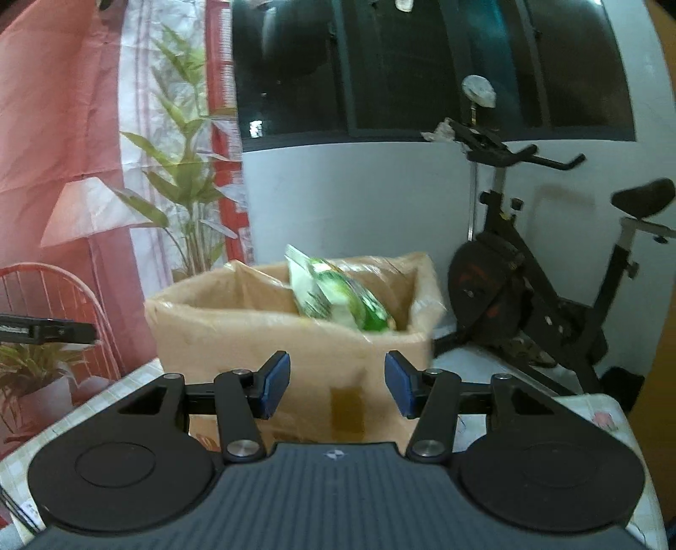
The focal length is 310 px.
Depth reading at the box @ (271, 339) (cm)?
=> 24
Estimate how far from the lens the table @ (592, 413) is. Answer in cm.
=> 32
How far into the scene is the bag @ (338, 296), counting from the camera (cm)?
=> 27
Length of the straight line joining the bag @ (338, 296) and the box @ (271, 339) (cm)?
=> 7
Which object lies further away from the lens, the surface at (506, 87) or the exercise bike @ (549, 296)?
=> surface at (506, 87)
Checking: how far is the surface at (285, 231) from my camera right now (cm)?
=> 123
